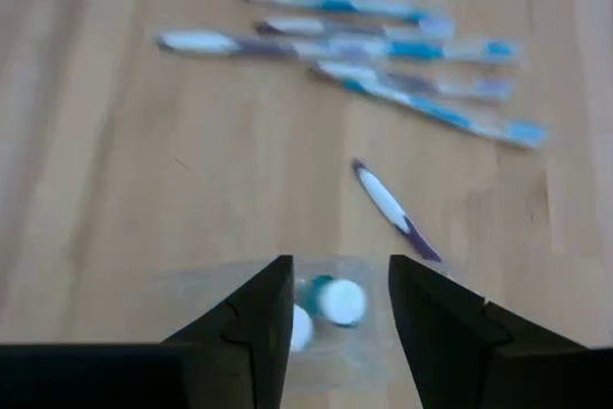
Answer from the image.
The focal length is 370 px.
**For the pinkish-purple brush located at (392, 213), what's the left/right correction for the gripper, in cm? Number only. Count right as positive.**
5.9

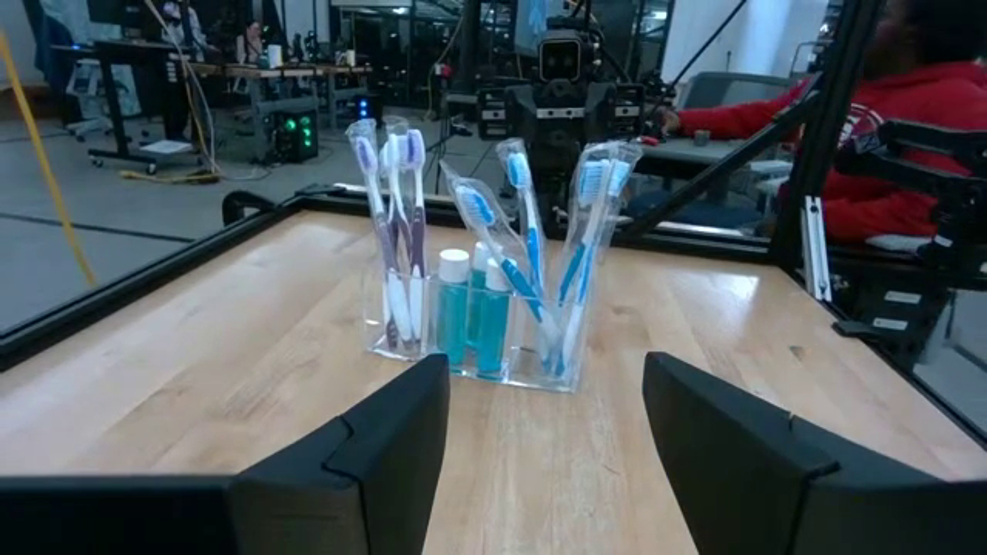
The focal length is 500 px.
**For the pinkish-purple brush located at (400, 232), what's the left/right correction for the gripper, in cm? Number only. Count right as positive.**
-9.4

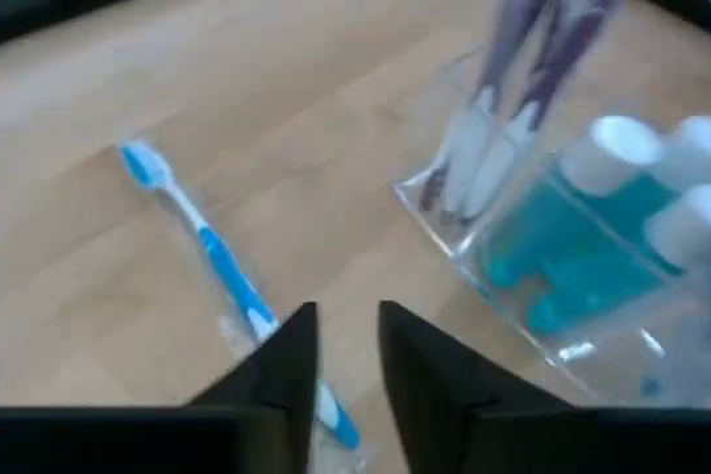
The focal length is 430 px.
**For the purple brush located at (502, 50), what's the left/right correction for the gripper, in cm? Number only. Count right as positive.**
7.7

